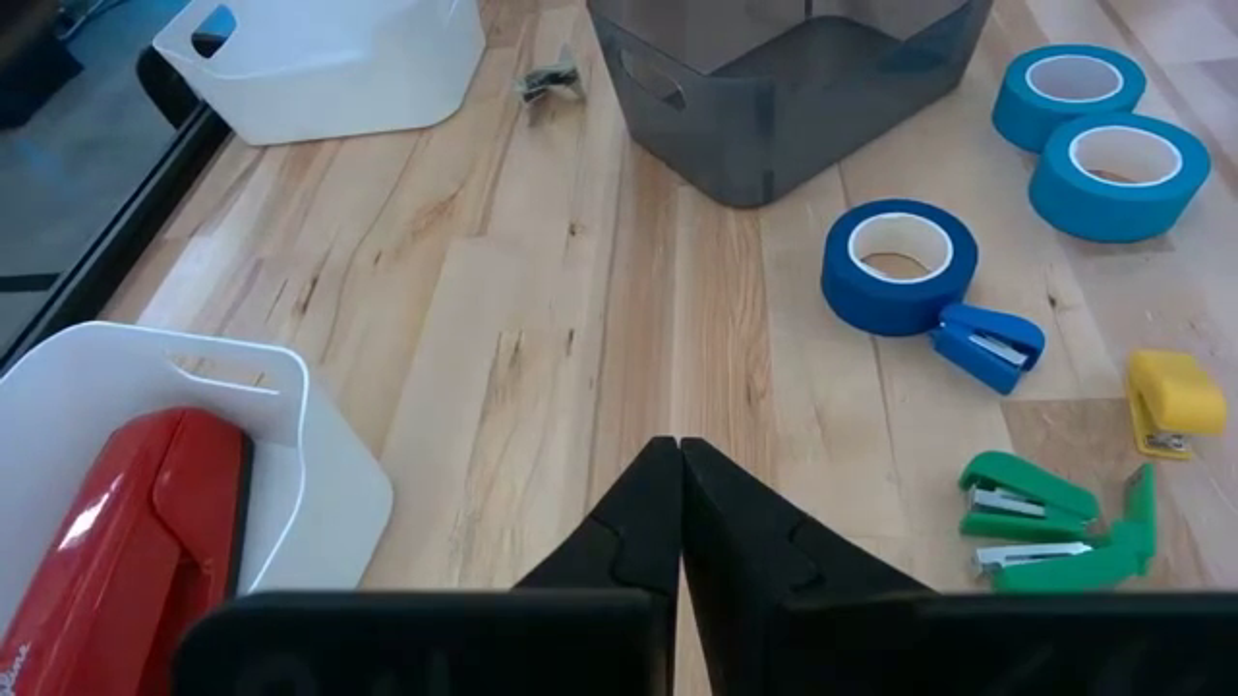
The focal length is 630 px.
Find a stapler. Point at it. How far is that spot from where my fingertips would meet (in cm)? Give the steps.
Where the fingertips would meet: pixel (681, 464), depth ≈ 11.0 cm
Stapler: pixel (1175, 397), depth ≈ 21.1 cm
Forward = object depth - fingertip depth = 21.1 - 11.0 = 10.1 cm
Right of the fingertips ≈ 17.7 cm
Down from the fingertips ≈ -0.5 cm
Total distance = sqrt(forward^2 + right^2 + down^2) = sqrt(10.1^2 + 17.7^2 + (-0.5)^2) = 20.4 cm
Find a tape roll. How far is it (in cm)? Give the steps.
Location: (886, 306)
Edge pixels: (825, 250), (968, 285)
Size in pixels = sqrt((968 - 825)^2 + (285 - 250)^2) = 147 px
Actual size ≈ 5.9 cm
Depth = focal length * actual size / size in pixels = 630 * 5.9 / 147 = 25.3 cm
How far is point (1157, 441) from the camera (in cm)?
22.3
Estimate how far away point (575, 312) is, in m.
0.313
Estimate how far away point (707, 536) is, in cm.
8.1
